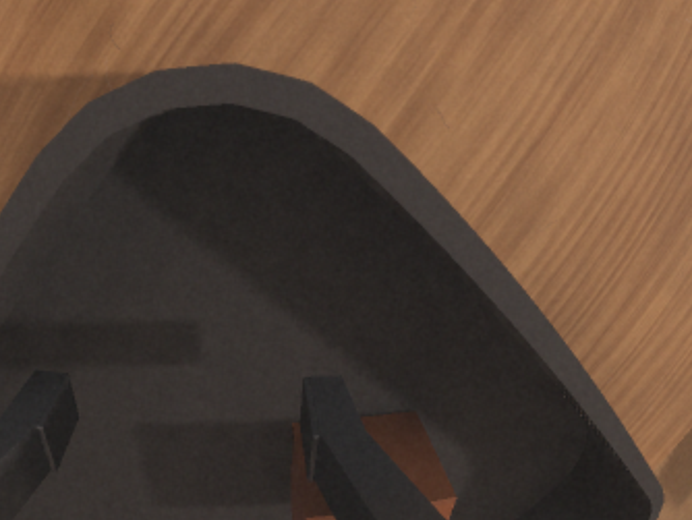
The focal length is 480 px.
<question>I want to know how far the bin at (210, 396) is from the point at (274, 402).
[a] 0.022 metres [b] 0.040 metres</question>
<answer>a</answer>
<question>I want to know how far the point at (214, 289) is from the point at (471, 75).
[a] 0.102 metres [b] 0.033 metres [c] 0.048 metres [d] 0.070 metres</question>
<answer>a</answer>
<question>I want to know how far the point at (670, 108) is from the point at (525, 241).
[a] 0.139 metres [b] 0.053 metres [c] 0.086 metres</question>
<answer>c</answer>
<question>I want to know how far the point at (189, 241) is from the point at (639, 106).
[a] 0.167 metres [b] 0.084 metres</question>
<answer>a</answer>
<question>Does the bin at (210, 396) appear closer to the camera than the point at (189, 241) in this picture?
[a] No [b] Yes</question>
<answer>a</answer>
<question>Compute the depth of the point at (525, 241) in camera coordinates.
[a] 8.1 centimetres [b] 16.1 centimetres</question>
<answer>b</answer>
